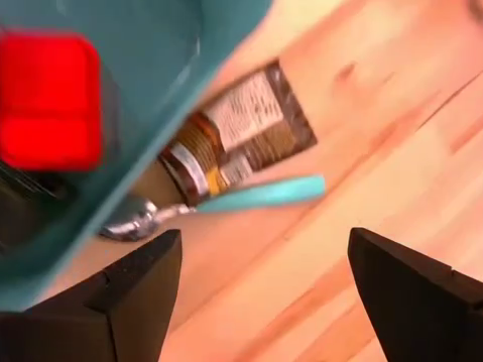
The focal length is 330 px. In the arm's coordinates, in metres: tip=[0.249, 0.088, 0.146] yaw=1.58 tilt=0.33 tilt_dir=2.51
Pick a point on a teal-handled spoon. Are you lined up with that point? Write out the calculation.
Teal-handled spoon: pixel (244, 194)
Going straight down, the gripper lands at: (214, 194)
Error right in the picture ≈ 0.026 m
Error up in the picture ≈ -0.001 m
Picture right, in the arm's axes = (cos(yaw), sin(yaw)) = (cos(1.58), sin(1.58)) = (-0.009, 1.000)
Picture up, in the arm's axes = (-sin(yaw), cos(yaw)) = (-1.000, -0.009)
Move = error right · picture right + error up · picture up = 0.026 · (-0.009, 1.000) + (-0.001) · (-1.000, -0.009) = (0.001, 0.026) m
New position = tip + move = (0.249, 0.088) + (0.001, 0.026) = (0.250, 0.114) m
Length of the move = √(0.001² + 0.026²) = 0.026 m
Lined up (within 0.02 m)? 0.026 ≥ 0.02, so no
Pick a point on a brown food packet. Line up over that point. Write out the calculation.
Brown food packet: pixel (239, 131)
Going straight down, the gripper lands at: (214, 194)
Error right in the picture ≈ 0.021 m
Error up in the picture ≈ 0.047 m
Picture right, in the arm's axes = (cos(yaw), sin(yaw)) = (cos(1.58), sin(1.58)) = (-0.009, 1.000)
Picture up, in the arm's axes = (-sin(yaw), cos(yaw)) = (-1.000, -0.009)
Move = error right · picture right + error up · picture up = 0.021 · (-0.009, 1.000) + 0.047 · (-1.000, -0.009) = (-0.047, 0.021) m
New position = tip + move = (0.249, 0.088) + (-0.047, 0.021) = (0.202, 0.109) m
Length of the move = √((-0.047)² + 0.021²) = 0.051 m
Lined up already (within 0.02 m)? 0.051 ≥ 0.02, so no
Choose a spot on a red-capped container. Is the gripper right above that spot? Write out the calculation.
Red-capped container: pixel (46, 99)
Going straight down, the gripper lands at: (214, 194)
Error right in the picture ≈ -0.089 m
Error up in the picture ≈ 0.057 m
Picture right, in the arm's axes = (cos(yaw), sin(yaw)) = (cos(1.58), sin(1.58)) = (-0.009, 1.000)
Picture up, in the arm's axes = (-sin(yaw), cos(yaw)) = (-1.000, -0.009)
Move = error right · picture right + error up · picture up = -0.089 · (-0.009, 1.000) + 0.057 · (-1.000, -0.009) = (-0.056, -0.090) m
New position = tip + move = (0.249, 0.088) + (-0.056, -0.090) = (0.193, -0.002) m
Length of the move = √((-0.056)² + (-0.090)²) = 0.106 m
Lined up (within 0.02 m)? 0.106 ≥ 0.02, so no
